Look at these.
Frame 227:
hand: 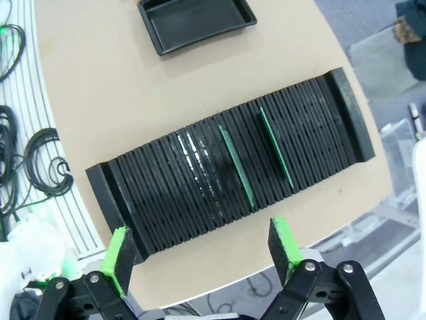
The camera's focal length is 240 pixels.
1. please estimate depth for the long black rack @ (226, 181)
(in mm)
393 mm
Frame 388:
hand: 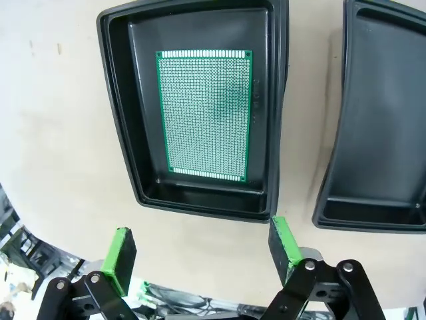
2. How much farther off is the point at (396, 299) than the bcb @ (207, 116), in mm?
78 mm
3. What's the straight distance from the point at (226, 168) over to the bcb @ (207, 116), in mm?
53 mm
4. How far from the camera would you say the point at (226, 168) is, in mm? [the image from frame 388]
226 mm
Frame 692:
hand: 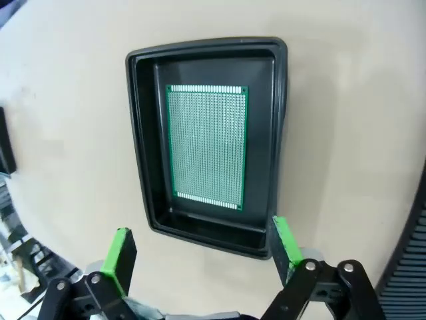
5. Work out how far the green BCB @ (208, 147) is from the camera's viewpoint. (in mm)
226 mm
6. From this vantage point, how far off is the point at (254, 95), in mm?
191 mm
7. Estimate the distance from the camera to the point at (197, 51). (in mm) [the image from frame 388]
174 mm
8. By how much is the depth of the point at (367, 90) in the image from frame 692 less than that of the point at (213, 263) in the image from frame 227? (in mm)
263 mm
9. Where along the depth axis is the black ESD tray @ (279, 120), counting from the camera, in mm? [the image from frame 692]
162 mm
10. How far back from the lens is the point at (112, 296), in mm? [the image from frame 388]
80 mm
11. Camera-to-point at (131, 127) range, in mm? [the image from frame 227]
403 mm
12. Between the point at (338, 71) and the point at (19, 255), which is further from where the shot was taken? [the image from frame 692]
The point at (19, 255)
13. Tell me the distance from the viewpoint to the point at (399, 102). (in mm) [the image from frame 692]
146 mm
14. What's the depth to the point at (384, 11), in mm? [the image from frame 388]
102 mm
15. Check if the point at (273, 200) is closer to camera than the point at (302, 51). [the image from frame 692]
No
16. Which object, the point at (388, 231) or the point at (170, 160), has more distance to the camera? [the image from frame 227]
The point at (388, 231)
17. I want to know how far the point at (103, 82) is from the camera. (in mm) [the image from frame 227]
398 mm
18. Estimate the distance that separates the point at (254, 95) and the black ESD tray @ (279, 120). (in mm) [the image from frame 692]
40 mm
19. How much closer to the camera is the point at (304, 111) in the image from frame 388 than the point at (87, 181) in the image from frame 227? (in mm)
221 mm
